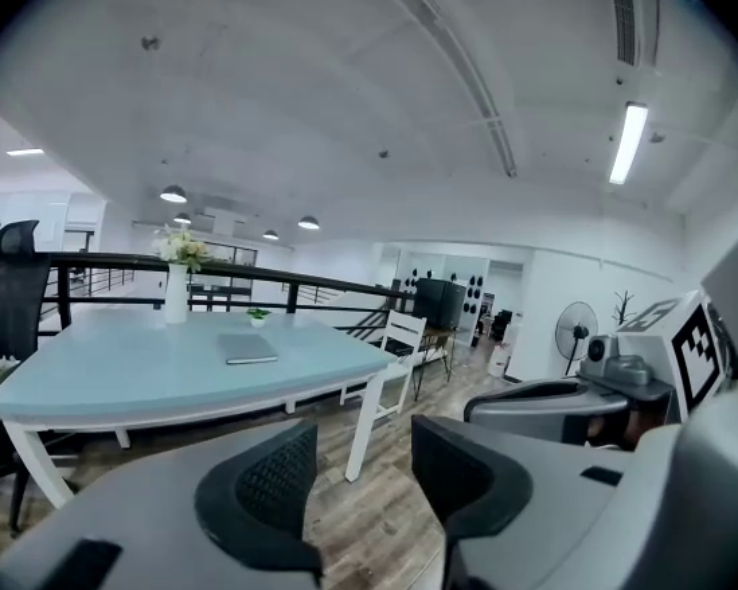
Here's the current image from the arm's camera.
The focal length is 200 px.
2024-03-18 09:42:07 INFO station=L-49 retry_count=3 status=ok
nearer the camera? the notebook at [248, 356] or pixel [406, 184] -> Between the notebook at [248, 356] and pixel [406, 184], the one closer to the camera is the notebook at [248, 356].
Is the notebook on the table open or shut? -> It's shut
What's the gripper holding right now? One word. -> Nothing
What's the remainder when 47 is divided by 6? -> The remainder is 5, since 6 times 7 is 42.
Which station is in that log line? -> Station L-49
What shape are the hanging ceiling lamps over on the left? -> Domed, like half spheres
